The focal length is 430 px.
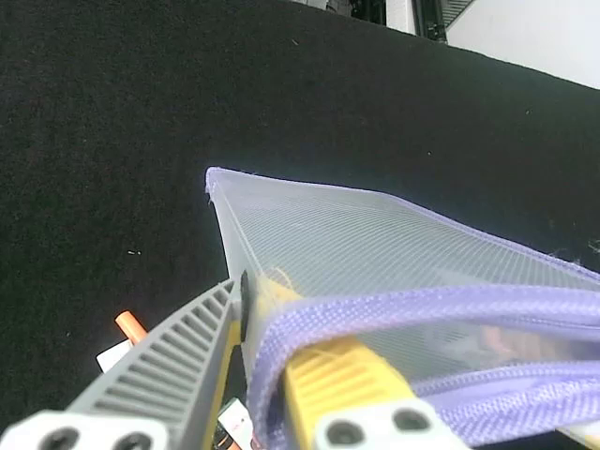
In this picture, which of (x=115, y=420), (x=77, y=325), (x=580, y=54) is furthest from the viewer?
(x=580, y=54)

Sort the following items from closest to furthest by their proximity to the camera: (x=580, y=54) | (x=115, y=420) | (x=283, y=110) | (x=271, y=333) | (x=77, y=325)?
(x=115, y=420) → (x=271, y=333) → (x=77, y=325) → (x=283, y=110) → (x=580, y=54)

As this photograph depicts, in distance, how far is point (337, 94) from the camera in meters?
0.36

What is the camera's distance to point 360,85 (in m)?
0.37

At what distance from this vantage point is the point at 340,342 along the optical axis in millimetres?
99

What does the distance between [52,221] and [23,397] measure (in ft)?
0.34

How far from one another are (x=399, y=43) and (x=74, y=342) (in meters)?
0.35

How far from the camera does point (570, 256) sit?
1.220 feet

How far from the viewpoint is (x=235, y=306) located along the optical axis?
4.77 inches

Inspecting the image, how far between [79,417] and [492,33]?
138.7 cm

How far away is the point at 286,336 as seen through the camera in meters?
0.10

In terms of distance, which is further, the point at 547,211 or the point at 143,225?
the point at 547,211

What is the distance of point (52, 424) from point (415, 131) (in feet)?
1.14

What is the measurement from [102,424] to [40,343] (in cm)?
21.2

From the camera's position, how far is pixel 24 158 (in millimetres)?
275

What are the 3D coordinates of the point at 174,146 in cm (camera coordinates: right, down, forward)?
(-8.2, -5.2, 30.5)

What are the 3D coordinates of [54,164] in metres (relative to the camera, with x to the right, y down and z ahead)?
(-0.153, -0.036, 0.279)

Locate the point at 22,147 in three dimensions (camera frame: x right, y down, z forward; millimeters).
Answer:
(-172, -46, 277)

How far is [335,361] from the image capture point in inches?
3.65

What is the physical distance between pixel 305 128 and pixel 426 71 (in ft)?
0.45

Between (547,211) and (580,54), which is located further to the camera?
(580,54)

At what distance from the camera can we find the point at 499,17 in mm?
1176

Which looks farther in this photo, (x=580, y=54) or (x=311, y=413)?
(x=580, y=54)
